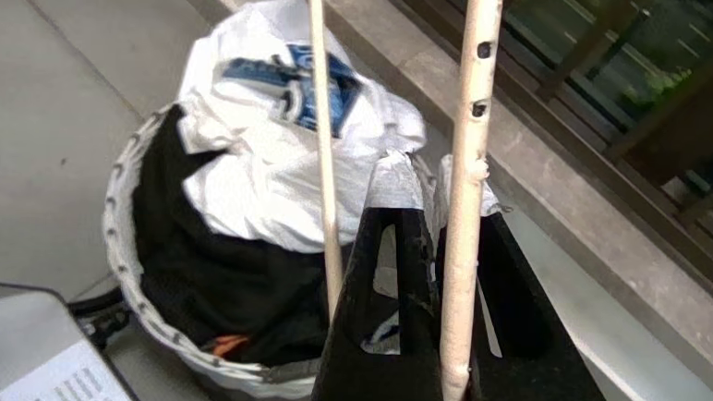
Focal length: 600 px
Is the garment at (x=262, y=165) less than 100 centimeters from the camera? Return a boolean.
true
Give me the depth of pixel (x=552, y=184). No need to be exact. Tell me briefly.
Pixel (x=552, y=184) is at a depth of 81 centimeters.
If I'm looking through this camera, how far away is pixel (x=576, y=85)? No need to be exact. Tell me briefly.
The distance between the lens and pixel (x=576, y=85) is 80 centimeters.
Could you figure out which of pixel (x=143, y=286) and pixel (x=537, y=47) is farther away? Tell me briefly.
Comparing pixel (x=143, y=286) with pixel (x=537, y=47), the object at greater depth is pixel (x=537, y=47).
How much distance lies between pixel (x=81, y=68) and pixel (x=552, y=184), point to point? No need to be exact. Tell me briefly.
Measured point to point, pixel (x=81, y=68) and pixel (x=552, y=184) are 79 centimeters apart.
